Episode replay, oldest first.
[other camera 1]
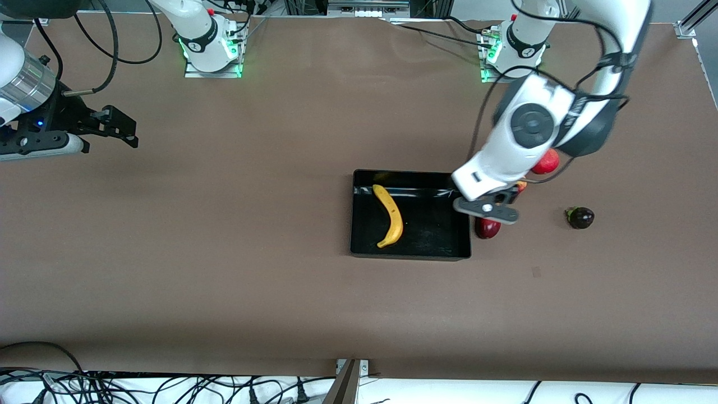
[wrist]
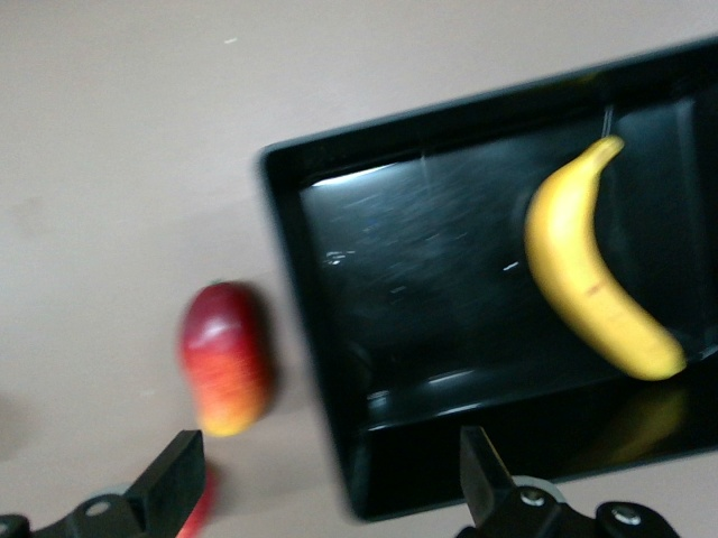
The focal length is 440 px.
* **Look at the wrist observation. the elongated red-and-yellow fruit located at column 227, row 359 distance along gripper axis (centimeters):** 14.5
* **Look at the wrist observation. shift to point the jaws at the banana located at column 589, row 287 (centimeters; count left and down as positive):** -17.4, -3.9
